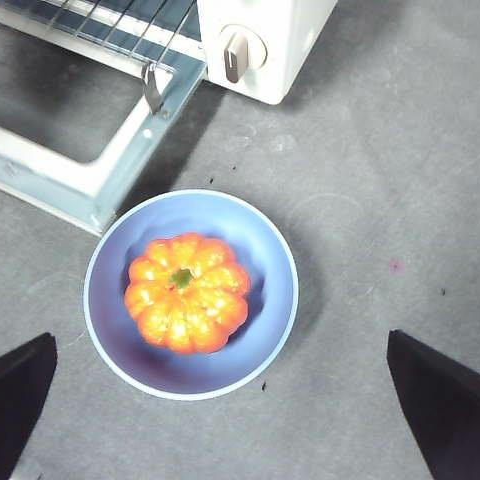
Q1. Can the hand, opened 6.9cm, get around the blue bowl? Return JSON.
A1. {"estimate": false}

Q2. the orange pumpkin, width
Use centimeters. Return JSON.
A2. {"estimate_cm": 8}

